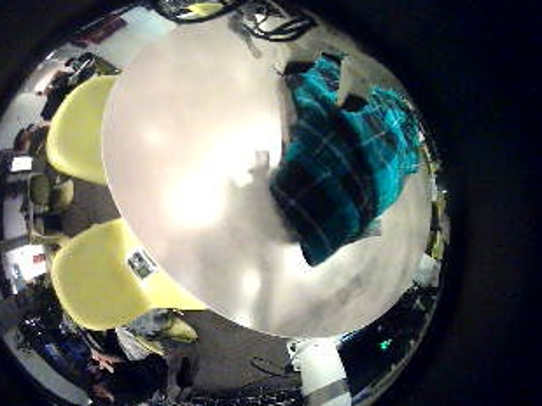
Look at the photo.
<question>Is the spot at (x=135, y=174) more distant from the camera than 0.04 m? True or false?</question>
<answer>true</answer>
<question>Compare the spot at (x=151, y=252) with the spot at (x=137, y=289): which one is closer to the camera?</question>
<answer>spot at (x=151, y=252)</answer>
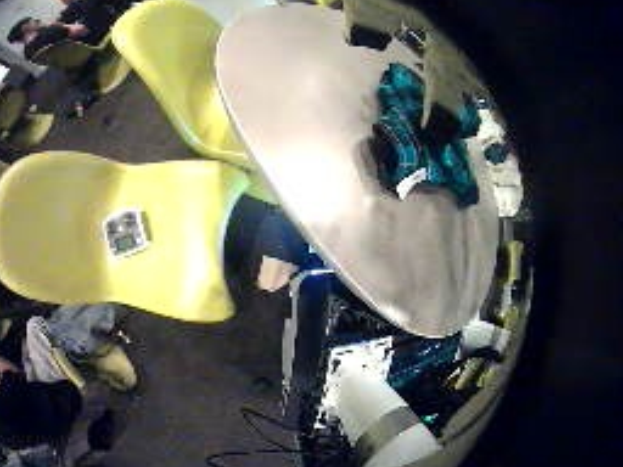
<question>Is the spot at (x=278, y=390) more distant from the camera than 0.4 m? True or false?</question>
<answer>true</answer>
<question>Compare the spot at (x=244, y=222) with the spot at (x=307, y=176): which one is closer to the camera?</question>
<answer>spot at (x=307, y=176)</answer>
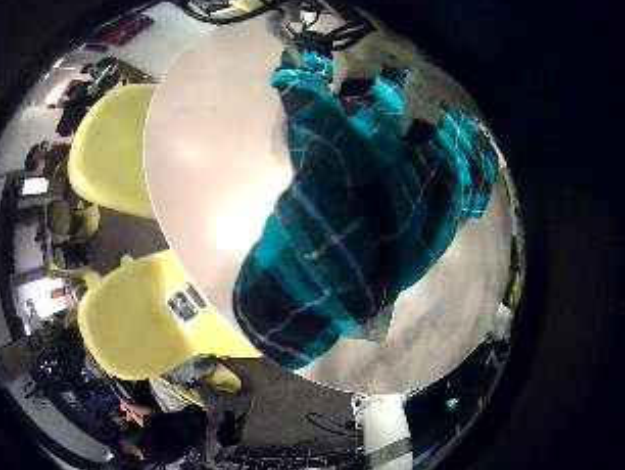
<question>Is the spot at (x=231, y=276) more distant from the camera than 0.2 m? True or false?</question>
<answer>false</answer>
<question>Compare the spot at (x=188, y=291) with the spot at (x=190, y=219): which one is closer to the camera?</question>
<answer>spot at (x=190, y=219)</answer>
